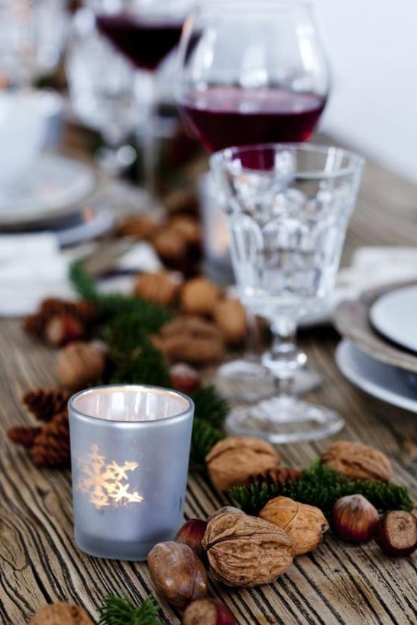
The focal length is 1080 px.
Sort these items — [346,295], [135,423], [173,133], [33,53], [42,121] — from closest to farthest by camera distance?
[135,423] < [346,295] < [42,121] < [173,133] < [33,53]

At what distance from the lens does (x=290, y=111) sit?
3.43 feet

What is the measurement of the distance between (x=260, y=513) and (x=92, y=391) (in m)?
0.13

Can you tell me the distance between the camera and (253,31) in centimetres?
105

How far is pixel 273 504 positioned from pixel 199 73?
533mm

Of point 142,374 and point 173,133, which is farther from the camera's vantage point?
point 173,133

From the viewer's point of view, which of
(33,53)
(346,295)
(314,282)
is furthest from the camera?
(33,53)

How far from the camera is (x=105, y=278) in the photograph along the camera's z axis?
1.23 m

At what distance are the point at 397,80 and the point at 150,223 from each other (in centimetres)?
89

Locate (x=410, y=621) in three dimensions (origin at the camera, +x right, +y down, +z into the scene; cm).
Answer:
(11, 17, 59)

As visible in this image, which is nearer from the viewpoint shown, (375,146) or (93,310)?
(93,310)

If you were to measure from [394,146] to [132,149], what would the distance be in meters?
0.58

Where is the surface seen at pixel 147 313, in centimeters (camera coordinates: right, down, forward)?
(-6, 0, 106)

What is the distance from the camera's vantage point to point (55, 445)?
0.77m

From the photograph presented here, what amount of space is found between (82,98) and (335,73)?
0.75m

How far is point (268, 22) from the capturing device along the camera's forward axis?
1.04 metres

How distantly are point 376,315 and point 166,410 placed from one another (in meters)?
0.29

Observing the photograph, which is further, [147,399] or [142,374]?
[142,374]

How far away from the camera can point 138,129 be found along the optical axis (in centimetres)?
186

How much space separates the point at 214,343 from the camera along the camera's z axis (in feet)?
3.31

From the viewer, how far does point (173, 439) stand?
0.62 metres

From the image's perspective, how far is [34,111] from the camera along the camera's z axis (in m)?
1.32

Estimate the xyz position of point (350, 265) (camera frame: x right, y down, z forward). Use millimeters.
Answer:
(166, -54, 1264)
